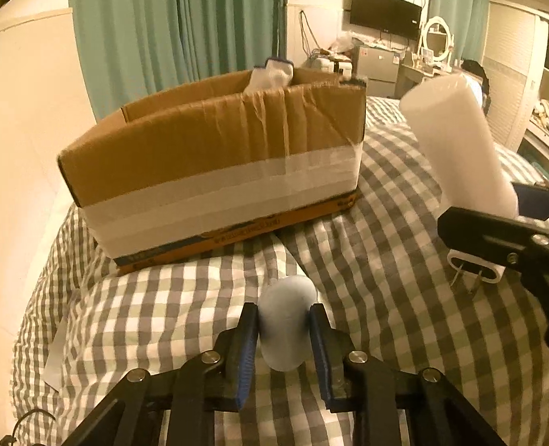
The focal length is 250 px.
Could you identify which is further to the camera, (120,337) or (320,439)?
(120,337)

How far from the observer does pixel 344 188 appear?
0.20m

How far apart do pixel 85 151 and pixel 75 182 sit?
0.03 m

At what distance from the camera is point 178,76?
67.42 inches

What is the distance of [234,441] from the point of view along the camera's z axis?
0.10 meters

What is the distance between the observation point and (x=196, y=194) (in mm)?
174

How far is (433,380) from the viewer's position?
54mm

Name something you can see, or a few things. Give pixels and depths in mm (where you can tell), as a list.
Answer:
- bottle (457, 134)
- checked duvet (372, 295)
- cardboard box (211, 154): 161 mm

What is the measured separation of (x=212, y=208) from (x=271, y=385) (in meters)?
0.13

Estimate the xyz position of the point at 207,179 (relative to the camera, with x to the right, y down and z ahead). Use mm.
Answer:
(-48, -31, 170)

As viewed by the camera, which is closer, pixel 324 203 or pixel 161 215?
pixel 161 215

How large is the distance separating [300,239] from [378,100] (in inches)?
25.85

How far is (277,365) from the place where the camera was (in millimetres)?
112

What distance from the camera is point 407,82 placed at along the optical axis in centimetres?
186.2

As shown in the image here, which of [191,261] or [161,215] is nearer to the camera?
[161,215]

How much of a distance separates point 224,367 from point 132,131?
0.15m

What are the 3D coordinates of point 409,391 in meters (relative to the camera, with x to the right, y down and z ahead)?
(0.042, 0.051, 0.055)

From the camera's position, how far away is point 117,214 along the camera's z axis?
6.41 inches
